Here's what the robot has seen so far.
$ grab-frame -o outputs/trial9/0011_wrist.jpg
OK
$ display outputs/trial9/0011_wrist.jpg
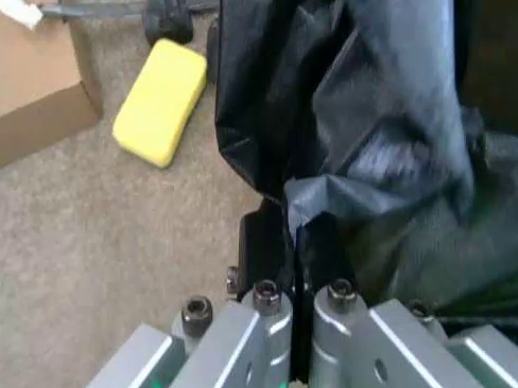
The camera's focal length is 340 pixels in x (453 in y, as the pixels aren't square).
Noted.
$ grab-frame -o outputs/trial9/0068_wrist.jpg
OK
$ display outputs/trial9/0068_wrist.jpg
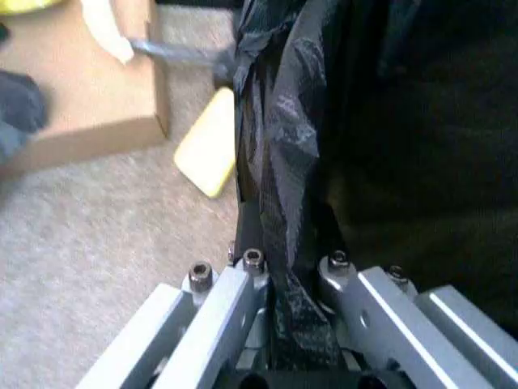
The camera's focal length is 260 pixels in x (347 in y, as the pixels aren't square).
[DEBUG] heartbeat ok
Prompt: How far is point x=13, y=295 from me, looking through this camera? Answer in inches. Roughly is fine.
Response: 13 in

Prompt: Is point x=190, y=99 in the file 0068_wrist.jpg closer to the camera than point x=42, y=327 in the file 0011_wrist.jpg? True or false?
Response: false

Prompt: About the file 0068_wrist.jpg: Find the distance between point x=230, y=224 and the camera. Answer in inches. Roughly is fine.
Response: 14 in

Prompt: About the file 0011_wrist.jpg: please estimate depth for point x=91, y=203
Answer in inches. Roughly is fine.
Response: 15 in

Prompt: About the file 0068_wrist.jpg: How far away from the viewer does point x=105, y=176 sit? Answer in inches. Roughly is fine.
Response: 15 in

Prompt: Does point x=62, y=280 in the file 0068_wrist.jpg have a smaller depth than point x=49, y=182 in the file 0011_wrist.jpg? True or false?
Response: true

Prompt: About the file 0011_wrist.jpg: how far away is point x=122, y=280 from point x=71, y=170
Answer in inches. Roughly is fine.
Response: 5 in

